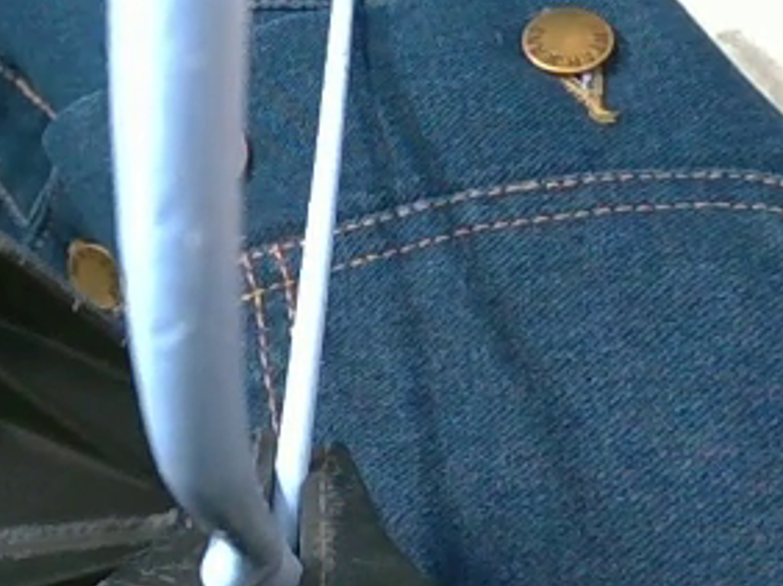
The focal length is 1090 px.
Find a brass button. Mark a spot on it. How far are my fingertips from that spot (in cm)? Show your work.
Where the fingertips would meet: at (290, 467), depth ~ 14.9 cm
Brass button: at (570, 43), depth ~ 20.3 cm
Forward = object depth - fingertip depth = 20.3 - 14.9 = 5.4 cm
Right of the fingertips ~ 5.0 cm
Down from the fingertips ~ -7.2 cm
Total distance = sqrt(forward**2 + right**2 + down**2) = sqrt(5.4**2 + 5.0**2 + (-7.2)**2) = 10.3 cm
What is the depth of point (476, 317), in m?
0.184
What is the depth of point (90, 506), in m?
0.179
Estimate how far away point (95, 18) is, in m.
0.251
